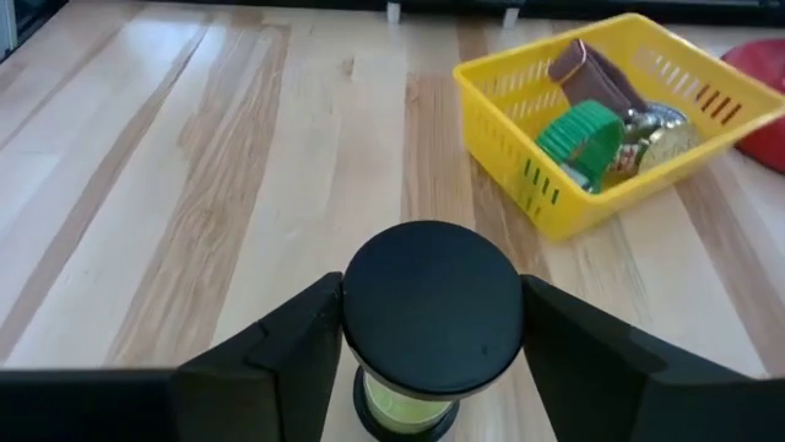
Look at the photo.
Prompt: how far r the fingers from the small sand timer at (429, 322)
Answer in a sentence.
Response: Measured from the fingertips, the small sand timer at (429, 322) is 19 mm away.

